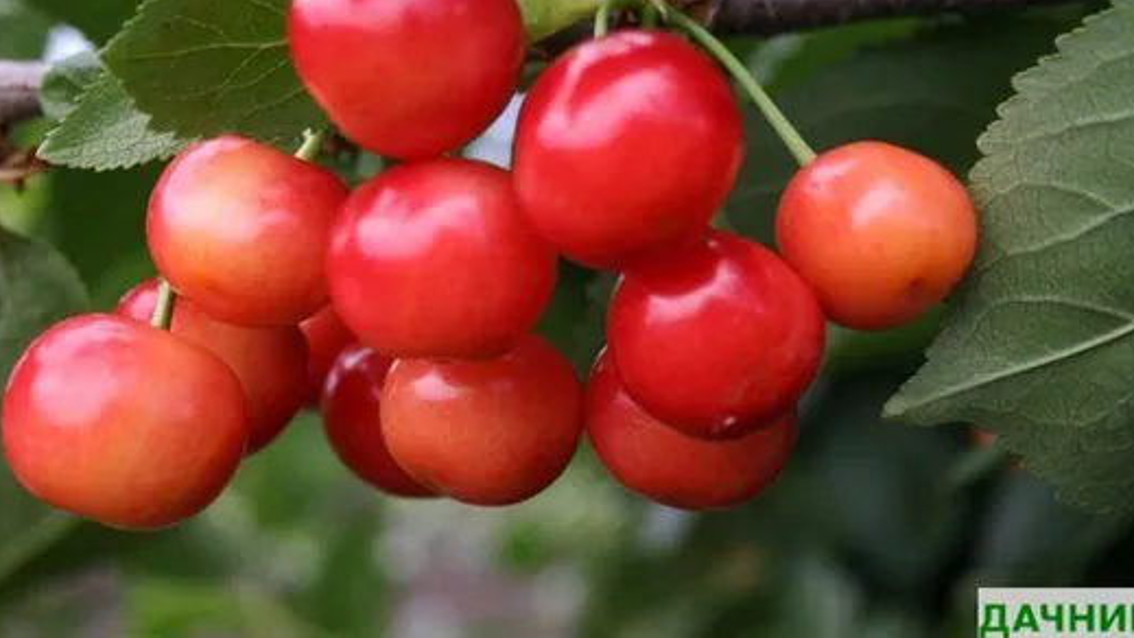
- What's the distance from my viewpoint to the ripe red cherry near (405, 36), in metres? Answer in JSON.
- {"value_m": 0.211}
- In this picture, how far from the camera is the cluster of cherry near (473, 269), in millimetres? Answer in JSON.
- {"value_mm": 216}
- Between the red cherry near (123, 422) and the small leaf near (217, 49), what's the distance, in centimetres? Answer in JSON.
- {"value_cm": 3.5}
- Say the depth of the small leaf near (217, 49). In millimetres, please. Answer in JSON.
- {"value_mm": 231}
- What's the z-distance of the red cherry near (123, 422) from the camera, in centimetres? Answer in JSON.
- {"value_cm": 22.8}
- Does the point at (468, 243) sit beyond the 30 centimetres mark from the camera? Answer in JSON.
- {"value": false}
